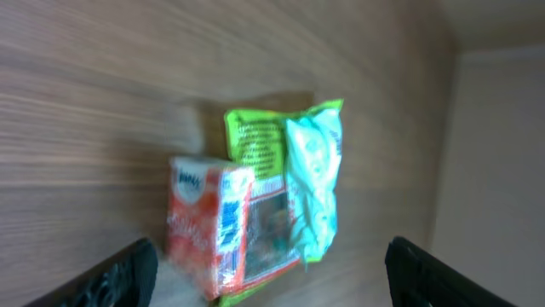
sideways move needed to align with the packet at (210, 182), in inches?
Approximately 1.3 inches left.

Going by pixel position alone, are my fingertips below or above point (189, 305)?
In the camera image, the fingertips are above point (189, 305).

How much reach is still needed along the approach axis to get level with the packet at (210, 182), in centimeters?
5.6 centimeters forward.

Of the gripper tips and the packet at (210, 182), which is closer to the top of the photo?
The packet at (210, 182) is nearer the top of the photo than the gripper tips.

